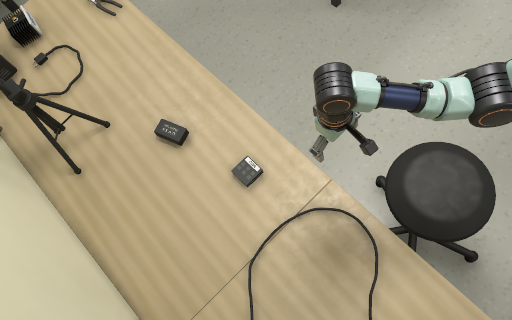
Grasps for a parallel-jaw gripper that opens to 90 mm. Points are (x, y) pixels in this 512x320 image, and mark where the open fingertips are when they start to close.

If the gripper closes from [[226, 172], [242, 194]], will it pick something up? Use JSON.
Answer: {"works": false, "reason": "misses"}

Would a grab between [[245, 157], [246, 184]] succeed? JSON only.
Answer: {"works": false, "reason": "finger_hits_object"}

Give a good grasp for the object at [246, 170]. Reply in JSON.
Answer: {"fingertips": [[237, 182], [258, 162]]}

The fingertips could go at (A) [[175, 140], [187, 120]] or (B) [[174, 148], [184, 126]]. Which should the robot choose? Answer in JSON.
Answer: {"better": "B", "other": "finger_hits_object"}

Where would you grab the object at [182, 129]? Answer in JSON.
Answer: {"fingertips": [[167, 143], [178, 124]]}

